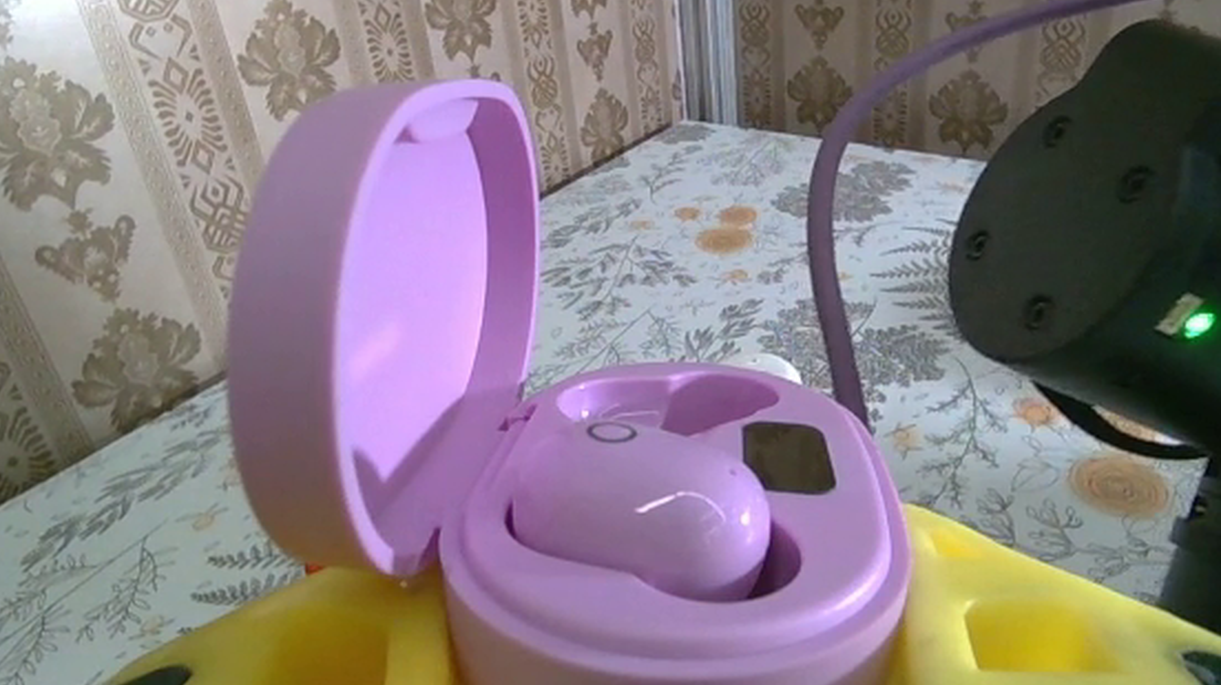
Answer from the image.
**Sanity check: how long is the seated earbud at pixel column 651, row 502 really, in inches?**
0.8 in

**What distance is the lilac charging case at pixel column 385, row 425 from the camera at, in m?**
0.081 m

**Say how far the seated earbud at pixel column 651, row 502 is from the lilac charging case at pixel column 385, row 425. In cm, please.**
3.0 cm

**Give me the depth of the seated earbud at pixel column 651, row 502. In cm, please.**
6.5 cm

